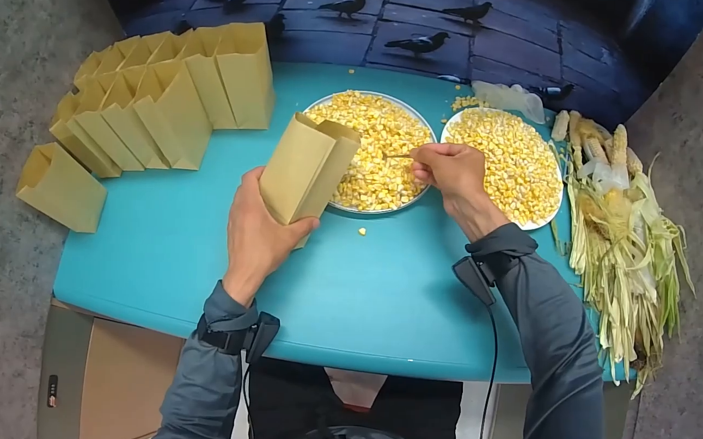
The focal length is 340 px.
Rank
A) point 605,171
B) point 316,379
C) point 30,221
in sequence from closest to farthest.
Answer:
point 30,221, point 605,171, point 316,379

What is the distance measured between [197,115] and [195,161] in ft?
0.274

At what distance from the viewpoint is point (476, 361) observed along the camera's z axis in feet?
1.443

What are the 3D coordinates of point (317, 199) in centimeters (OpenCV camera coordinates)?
(-4.4, -2.6, 44.5)

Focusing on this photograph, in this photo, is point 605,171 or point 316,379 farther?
point 316,379

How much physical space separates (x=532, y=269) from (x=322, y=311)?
29.1 cm

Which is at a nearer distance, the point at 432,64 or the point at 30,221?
the point at 30,221

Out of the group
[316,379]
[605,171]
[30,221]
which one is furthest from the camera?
[316,379]

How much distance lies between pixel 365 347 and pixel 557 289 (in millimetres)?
271

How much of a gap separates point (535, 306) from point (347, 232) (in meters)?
0.290

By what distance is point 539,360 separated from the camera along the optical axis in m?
0.339

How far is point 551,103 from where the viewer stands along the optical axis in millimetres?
619

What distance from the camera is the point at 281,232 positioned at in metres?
0.403

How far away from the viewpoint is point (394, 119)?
548 millimetres

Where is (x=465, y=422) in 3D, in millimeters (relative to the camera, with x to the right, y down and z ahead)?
(452, 736, 1029)

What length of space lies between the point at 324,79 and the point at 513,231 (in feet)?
1.530

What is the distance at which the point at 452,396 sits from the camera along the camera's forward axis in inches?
25.60

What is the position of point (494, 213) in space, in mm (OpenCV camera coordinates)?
(181, -11, 394)

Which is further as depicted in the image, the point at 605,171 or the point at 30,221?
the point at 605,171

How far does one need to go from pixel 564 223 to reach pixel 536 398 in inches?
13.45

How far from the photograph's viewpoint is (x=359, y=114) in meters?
0.534

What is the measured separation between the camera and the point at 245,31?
460 millimetres

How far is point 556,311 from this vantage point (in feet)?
1.081
